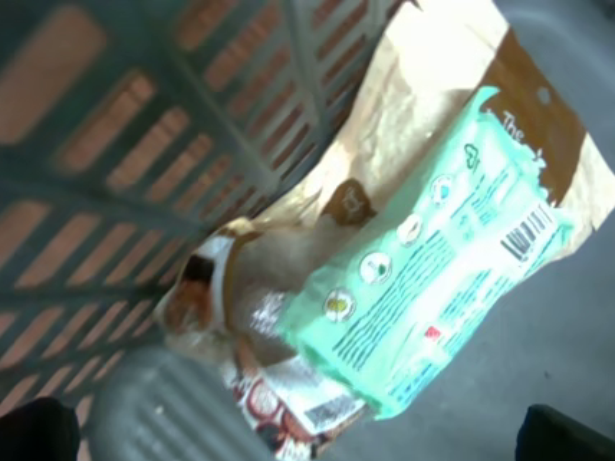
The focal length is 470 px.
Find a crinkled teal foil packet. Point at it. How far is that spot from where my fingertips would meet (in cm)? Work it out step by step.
Where the fingertips would meet: pixel (287, 424), depth ≈ 9.5 cm
Crinkled teal foil packet: pixel (381, 318), depth ≈ 17.9 cm
Ahead = object depth - fingertip depth = 17.9 - 9.5 = 8.4 cm
Right of the fingertips ≈ 3.5 cm
Down from the fingertips ≈ -1.1 cm
Distance = √(ahead² + right² + down²) = √(8.4² + 3.5² + (-1.1)²) = 9.2 cm
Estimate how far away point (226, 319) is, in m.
0.210
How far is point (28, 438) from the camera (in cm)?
8.2
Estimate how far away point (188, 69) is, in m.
0.110
